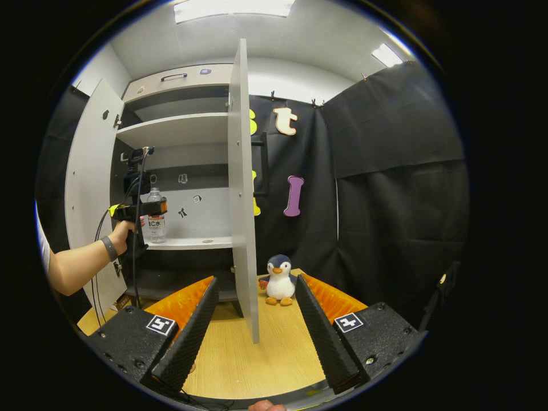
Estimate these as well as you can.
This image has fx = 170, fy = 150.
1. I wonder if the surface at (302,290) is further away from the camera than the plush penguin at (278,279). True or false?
False
